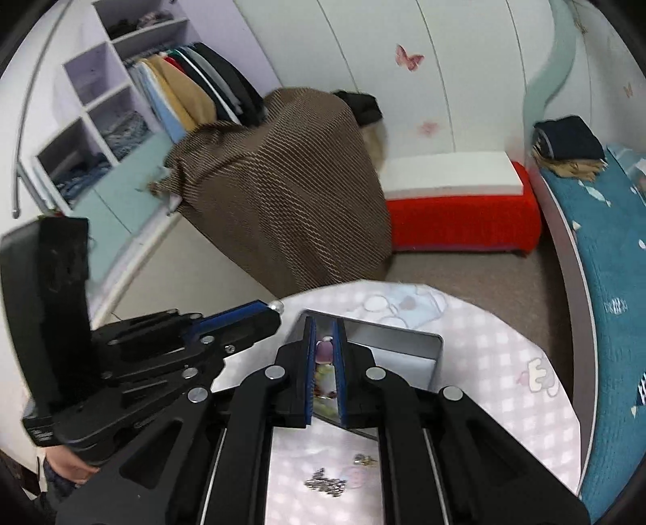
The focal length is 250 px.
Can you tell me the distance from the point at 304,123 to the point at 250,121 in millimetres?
530

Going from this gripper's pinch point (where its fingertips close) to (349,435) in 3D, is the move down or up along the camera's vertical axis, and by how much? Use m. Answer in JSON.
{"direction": "down", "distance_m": 0.137}

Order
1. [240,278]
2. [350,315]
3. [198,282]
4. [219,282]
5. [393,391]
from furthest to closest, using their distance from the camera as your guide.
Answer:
1. [240,278]
2. [219,282]
3. [198,282]
4. [350,315]
5. [393,391]

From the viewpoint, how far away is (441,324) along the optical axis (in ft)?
0.810

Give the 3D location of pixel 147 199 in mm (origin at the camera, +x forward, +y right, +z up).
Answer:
(729, -642, 233)

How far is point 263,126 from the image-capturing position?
2.556 ft

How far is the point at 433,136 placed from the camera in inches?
39.08

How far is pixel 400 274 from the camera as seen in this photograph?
45.49 inches

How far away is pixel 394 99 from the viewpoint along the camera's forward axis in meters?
0.922

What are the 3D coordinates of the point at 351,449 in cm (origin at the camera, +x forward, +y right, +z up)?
(19.6, 2.8, -18.5)

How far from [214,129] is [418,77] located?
88.8 cm

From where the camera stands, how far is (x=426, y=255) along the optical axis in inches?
45.43

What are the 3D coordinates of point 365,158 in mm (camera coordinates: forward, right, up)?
(834, 153, 378)

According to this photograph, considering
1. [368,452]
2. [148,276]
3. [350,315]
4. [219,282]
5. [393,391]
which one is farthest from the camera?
[219,282]

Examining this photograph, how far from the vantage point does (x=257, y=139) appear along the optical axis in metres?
0.571

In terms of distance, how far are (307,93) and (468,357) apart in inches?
33.80

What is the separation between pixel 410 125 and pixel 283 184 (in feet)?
2.665

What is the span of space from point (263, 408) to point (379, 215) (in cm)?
95.2

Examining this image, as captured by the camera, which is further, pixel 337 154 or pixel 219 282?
pixel 219 282

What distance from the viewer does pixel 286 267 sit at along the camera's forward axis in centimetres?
78.7

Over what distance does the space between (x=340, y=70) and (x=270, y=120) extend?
410mm

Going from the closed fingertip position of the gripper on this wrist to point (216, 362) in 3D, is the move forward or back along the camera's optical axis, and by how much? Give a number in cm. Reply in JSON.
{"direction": "back", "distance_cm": 1.9}

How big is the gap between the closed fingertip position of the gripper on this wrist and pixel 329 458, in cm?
17.4

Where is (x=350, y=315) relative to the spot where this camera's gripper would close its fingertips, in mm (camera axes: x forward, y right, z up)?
(176, 34, -29)

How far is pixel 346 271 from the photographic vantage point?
0.740 meters

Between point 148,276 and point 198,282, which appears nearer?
point 148,276

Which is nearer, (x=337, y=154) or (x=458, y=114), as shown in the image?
(x=337, y=154)
